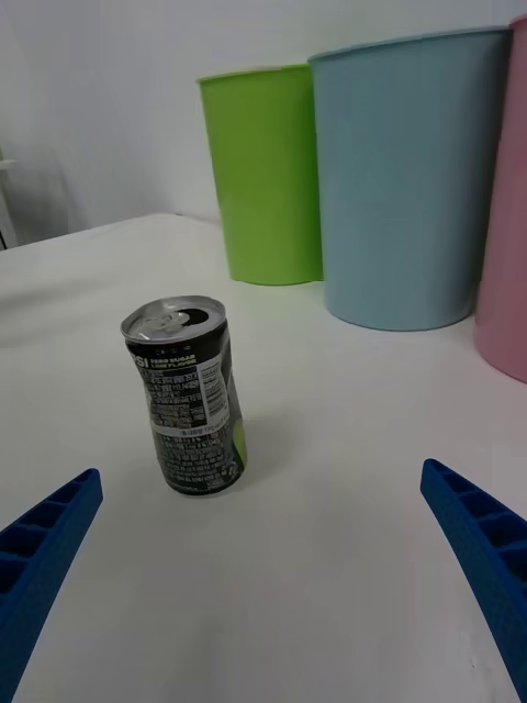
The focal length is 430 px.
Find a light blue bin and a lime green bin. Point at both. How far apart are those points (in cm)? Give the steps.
Light blue bin: at (406, 157), depth ≈ 31.4 cm
Lime green bin: at (262, 145), depth ≈ 43.8 cm
Offset across the image ≈ 12.5 cm
Depth offset = 43.8 - 31.4 = 12.4 cm
Distance = √(offset across the image² + depth offset²) = √(12.5² + 12.4²) = 17.6 cm
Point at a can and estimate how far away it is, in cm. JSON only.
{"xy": [183, 357], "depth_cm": 20.1}
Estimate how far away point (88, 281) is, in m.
0.609
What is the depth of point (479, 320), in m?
0.344
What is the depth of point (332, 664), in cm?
16.6
